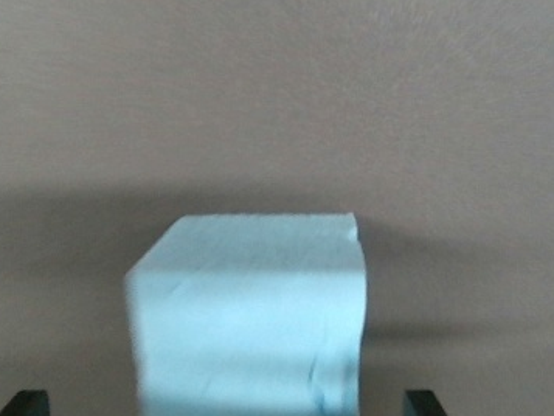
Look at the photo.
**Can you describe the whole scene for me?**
A light blue, block-like object with slightly creased sides sits at the bottom of the view against a plain grey-brown surface. Soft shadows fall on either side of it, and two dark tips, probably the gripper's, show in the lower corners. The picture is a little blurry.

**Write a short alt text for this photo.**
A pale blue, box-shaped object in front of a plain surface, with dark gripper tips at the bottom corners.

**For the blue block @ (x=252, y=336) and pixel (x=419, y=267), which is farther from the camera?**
Of the blue block @ (x=252, y=336) and pixel (x=419, y=267), the one with the larger depth is pixel (x=419, y=267).

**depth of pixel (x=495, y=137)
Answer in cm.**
Measured from the camera, pixel (x=495, y=137) is 19.1 centimeters away.

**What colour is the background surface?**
Greyish brown

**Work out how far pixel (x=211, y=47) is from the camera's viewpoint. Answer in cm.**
The depth of pixel (x=211, y=47) is 19.0 centimeters.

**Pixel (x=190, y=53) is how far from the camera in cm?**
Pixel (x=190, y=53) is at a depth of 19.1 centimeters.

